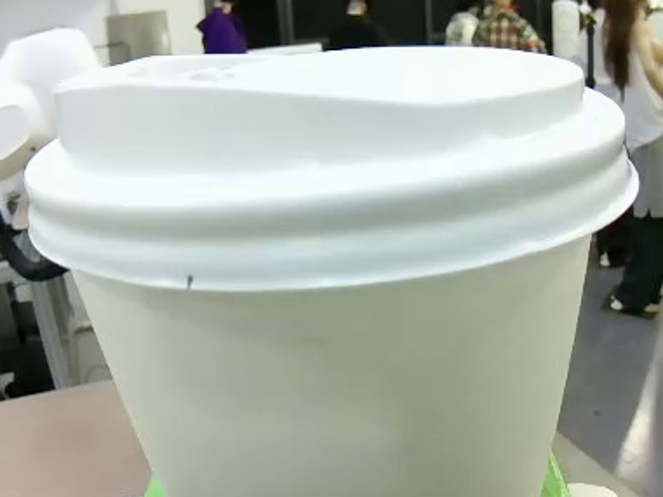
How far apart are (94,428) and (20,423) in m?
0.133

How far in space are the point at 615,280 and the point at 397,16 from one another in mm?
3936

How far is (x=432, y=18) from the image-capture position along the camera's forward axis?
6.317 metres

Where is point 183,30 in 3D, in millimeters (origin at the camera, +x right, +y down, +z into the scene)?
(-1441, -2158, 5883)

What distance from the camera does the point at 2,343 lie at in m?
2.600

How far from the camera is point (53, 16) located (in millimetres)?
5431

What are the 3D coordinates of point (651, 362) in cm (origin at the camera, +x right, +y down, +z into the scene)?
(143.2, 49.4, 255.4)

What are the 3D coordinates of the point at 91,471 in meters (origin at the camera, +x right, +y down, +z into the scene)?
(-0.314, 0.290, 0.753)

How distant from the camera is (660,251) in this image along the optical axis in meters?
2.803

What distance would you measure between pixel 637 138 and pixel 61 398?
2583 millimetres

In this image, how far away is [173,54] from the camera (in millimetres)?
5900

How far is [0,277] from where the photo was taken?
6.527 ft

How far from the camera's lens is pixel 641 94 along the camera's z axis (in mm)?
2517

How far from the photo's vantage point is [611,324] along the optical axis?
114.97 inches

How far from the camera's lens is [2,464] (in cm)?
76.0
